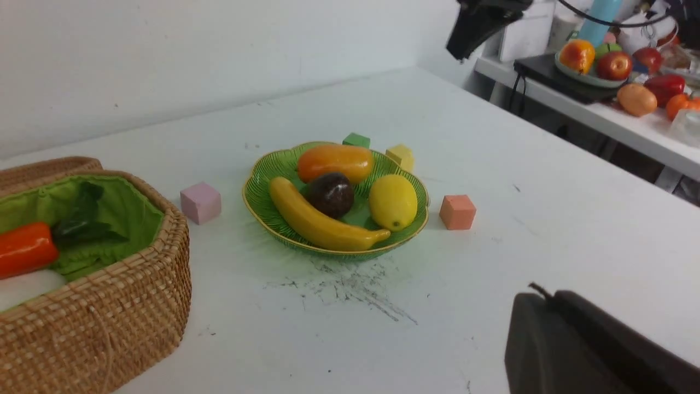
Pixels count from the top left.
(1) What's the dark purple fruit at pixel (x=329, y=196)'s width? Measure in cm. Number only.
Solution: 5.6
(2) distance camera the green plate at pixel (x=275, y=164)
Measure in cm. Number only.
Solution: 69.9
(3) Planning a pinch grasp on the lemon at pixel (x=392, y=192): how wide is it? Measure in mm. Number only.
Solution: 63
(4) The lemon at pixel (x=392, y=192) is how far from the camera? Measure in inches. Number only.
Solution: 24.7
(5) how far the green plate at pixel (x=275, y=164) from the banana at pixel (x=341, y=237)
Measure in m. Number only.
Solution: 0.176
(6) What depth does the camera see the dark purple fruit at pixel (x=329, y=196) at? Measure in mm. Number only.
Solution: 619
